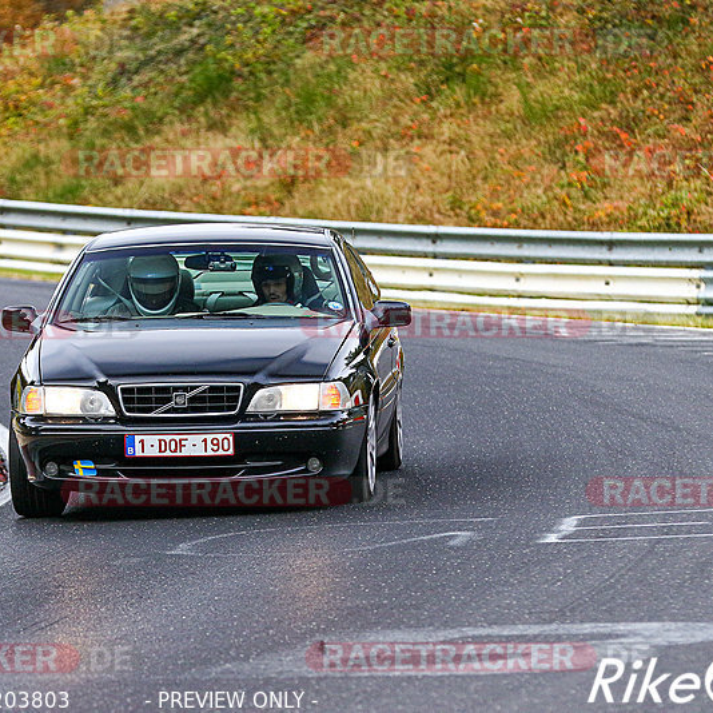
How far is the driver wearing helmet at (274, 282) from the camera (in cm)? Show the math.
Edge pixels: (274, 254), (274, 303)
Real size: about 27.8 cm
Apparent size = 303 - 254 = 49 px
Focal length: about 3500 px
Depth = focal length * real size / apparent size = 3500 * 27.8 / 49 = 1985.7 cm
